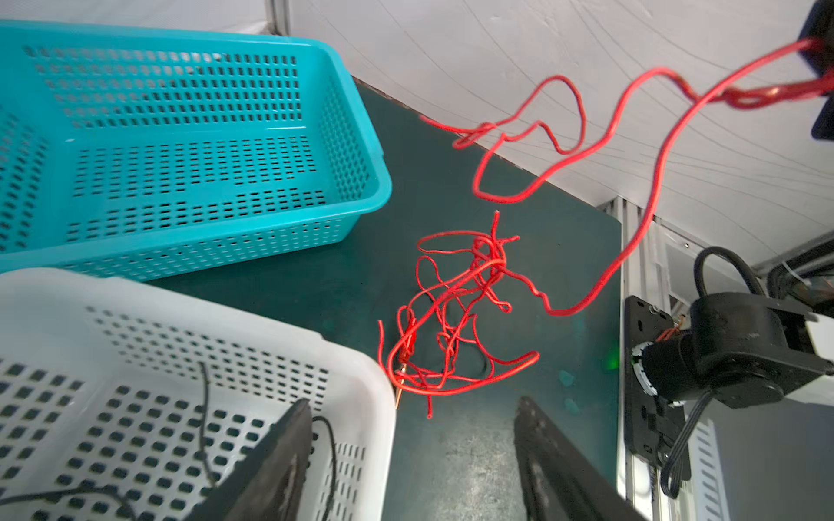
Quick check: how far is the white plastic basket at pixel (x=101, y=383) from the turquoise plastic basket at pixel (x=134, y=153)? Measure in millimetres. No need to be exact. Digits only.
255
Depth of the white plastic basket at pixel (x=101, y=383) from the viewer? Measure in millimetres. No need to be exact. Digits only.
233
